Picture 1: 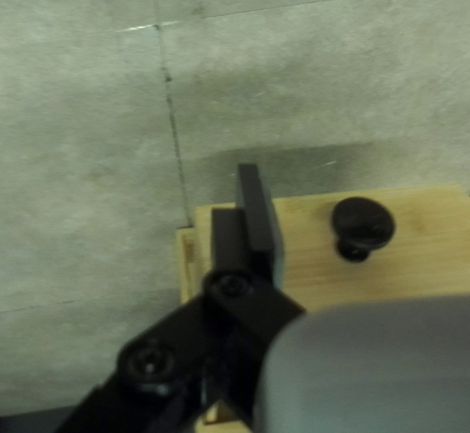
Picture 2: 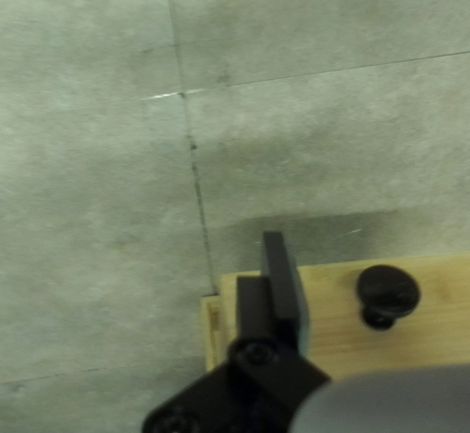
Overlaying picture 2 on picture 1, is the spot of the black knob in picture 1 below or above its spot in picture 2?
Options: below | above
above
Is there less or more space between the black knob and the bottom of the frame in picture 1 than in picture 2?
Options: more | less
more
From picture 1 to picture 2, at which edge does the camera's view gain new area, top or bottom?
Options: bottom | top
top
